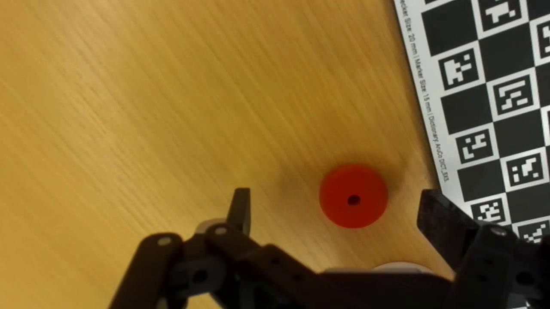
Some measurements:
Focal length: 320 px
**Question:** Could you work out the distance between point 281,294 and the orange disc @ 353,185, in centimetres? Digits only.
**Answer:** 10.0

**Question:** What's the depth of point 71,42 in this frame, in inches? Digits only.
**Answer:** 6.5

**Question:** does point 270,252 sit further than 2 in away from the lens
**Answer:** Yes.

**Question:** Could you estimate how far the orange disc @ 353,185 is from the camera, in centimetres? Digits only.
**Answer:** 16.9

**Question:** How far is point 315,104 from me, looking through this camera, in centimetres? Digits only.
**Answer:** 16.5

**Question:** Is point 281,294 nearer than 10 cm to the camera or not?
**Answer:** Yes.

